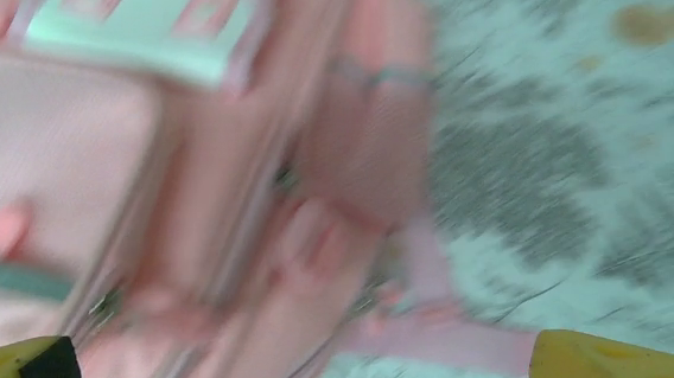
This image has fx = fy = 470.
Q: fingertip offset to the backpack located at (152, 167) in gripper frame?
A. right: 5.6cm; up: 0.1cm; forward: 9.3cm
B. left: 5.6cm; up: 0.1cm; forward: 9.3cm
B
Please estimate how far the loose pink strap located at (472, 341) lies ahead of the gripper tips along its pointing axis.
A. 6.8cm
B. 13.0cm
B
By how much, and which way, is the loose pink strap located at (472, 341) off to the side of the gripper?
A. left: 10.0cm
B. right: 10.0cm
B
